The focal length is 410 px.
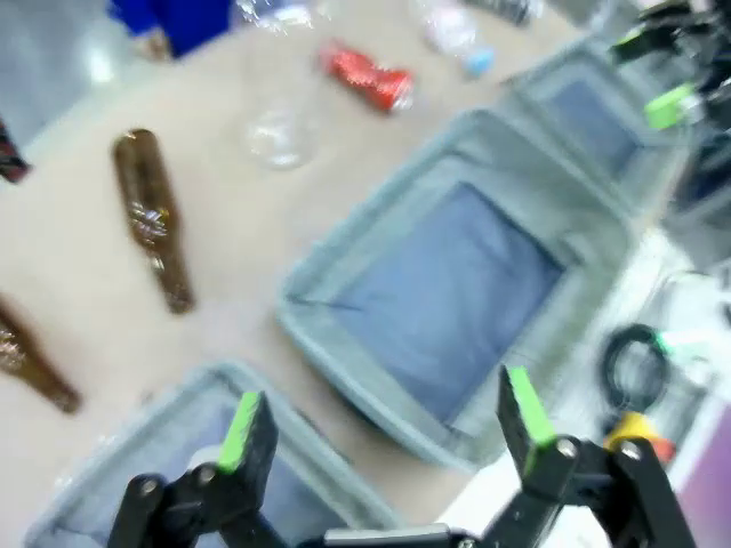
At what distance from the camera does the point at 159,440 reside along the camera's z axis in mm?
318

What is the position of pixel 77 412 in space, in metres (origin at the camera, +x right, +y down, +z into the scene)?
(-0.275, 0.126, 0.311)

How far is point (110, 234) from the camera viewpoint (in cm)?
36.5

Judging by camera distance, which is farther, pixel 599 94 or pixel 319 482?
pixel 599 94

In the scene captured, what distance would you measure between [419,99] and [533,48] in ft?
0.882

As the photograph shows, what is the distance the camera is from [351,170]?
43.3cm

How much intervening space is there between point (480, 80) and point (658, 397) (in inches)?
23.07

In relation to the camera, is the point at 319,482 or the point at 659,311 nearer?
the point at 319,482

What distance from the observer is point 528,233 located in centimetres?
44.3

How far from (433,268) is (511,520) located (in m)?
0.351

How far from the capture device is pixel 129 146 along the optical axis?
0.338 m

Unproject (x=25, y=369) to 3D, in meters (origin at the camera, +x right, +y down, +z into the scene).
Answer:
(-0.309, 0.081, 0.277)

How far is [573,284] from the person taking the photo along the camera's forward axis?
0.417 m

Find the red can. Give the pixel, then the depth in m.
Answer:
(366, 77), 0.430 m

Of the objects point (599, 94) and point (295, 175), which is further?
point (599, 94)

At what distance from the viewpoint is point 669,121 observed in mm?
214

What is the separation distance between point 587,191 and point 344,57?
304 millimetres

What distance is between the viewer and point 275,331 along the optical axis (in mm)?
374
